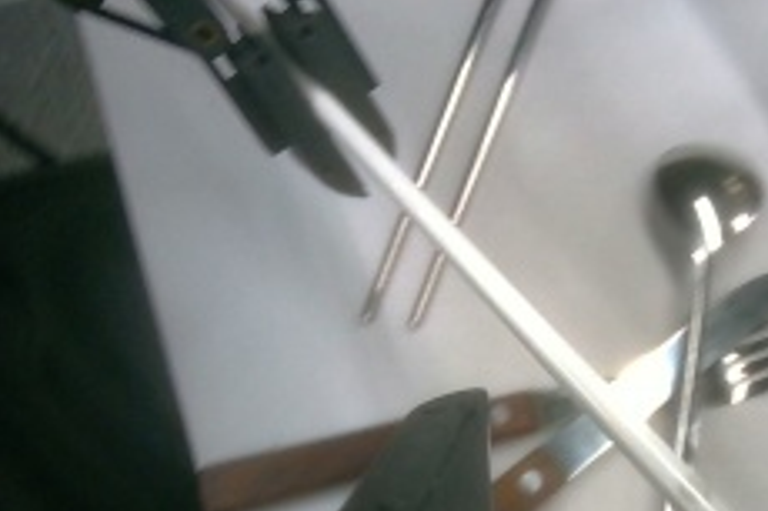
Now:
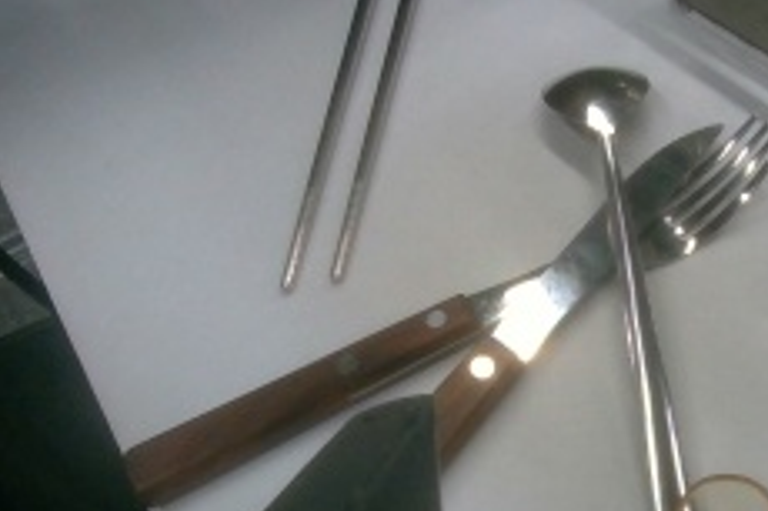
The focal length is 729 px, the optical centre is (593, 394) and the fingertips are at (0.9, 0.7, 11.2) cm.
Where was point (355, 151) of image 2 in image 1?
[458, 177]
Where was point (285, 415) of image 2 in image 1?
[349, 472]
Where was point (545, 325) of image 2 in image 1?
[587, 457]
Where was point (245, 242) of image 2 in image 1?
[332, 257]
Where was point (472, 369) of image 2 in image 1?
[523, 480]
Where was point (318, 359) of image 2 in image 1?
[386, 423]
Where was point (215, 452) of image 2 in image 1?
[284, 489]
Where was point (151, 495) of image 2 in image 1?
out of view
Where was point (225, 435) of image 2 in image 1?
[295, 476]
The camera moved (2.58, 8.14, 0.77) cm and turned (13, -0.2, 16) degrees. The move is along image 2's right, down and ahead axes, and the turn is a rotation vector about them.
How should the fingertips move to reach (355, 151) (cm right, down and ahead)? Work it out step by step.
Same point in image 1: (458, 177)
Lens distortion: small
Without the rotation = (458, 177) rotated by (-13, 0.2, -16) degrees = (435, 390)
Parallax in y = 390 - 151 = 239 px
Pixels from centre = 390 - 394 = -4 px
Depth = (focal length × move down - pixels from centre × move ahead) / parallax = (729 × 8.14 - (-4) × 0.77) / 239 = (5934.06 - (-3.08)) / 239 = 5937.14 / 239 = 24.8 cm
Right of the camera = (x - centre x) × depth / focal length = (355 - 593) × 24.8 / 729 = -8.1 cm
Down from the camera = (y - centre y) × depth / focal length = (151 - 394) × 24.8 / 729 = -8.3 cm
From the fingertips = (right, down, depth) - fingertips = (-8.1, -8.3, 24.8) - (0.9, 0.7, 11.2) = (-9.0, -9.0, 13.6) cm
If I closed now, would that point be between the fingertips? no
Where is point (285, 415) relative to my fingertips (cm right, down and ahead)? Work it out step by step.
Same point in image 1: (349, 472)
Lens distortion: small
Without the rotation = (349, 472) rotated by (-13, 0.2, -16) degrees = (393, 714)
Parallax in y = 714 - 415 = 299 px
Pixels from centre = 714 - 394 = 320 px
Depth = (focal length × move down - pixels from centre × move ahead) / parallax = (729 × 8.14 - 320 × 0.77) / 299 = (5934.06 - 246.4) / 299 = 5687.66 / 299 = 19.0 cm
Right of the camera = (x - centre x) × depth / focal length = (285 - 593) × 19.0 / 729 = -8.0 cm
Down from the camera = (y - centre y) × depth / focal length = (415 - 394) × 19.0 / 729 = 0.5 cm
From the fingertips = (right, down, depth) - fingertips = (-8.0, 0.5, 19.0) - (0.9, 0.7, 11.2) = (-8.9, -0.2, 7.8) cm
If I closed now, would that point be between the fingertips? no
